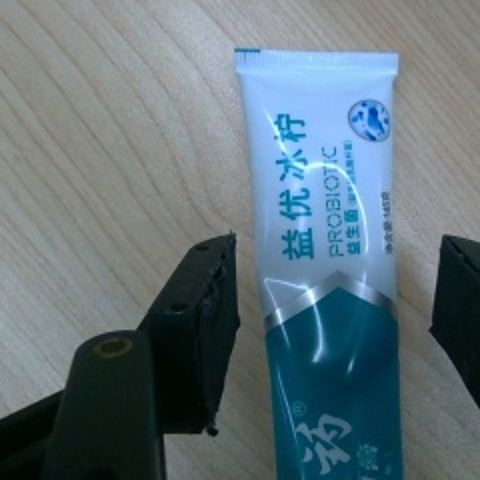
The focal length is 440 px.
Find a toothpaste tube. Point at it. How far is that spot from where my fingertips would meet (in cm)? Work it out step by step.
Where the fingertips would meet: at (333, 265), depth ~ 11.2 cm
Toothpaste tube: at (317, 95), depth ~ 11.4 cm
Ahead = object depth - fingertip depth = 11.4 - 11.2 = 0.2 cm
Right of the fingertips ~ -0.4 cm
Down from the fingertips ~ -4.5 cm
Straight-line distance = sqrt(ahead**2 + right**2 + down**2) = sqrt(0.2**2 + (-0.4)**2 + (-4.5)**2) = 4.5 cm
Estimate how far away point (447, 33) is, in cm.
13.0
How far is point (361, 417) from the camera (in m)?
0.10
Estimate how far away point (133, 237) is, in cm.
12.8
